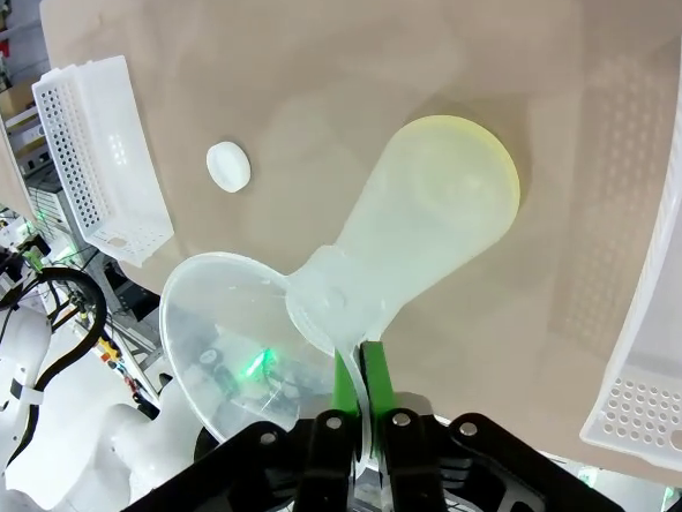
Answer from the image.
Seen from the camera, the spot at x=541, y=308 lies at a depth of 12.3 inches.
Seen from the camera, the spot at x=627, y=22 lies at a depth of 6.8 inches.
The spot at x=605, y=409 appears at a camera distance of 10.4 inches.
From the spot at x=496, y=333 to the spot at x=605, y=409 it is 4.7 inches.
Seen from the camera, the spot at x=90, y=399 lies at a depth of 106.8 inches.
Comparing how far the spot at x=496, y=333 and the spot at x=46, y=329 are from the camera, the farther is the spot at x=46, y=329.
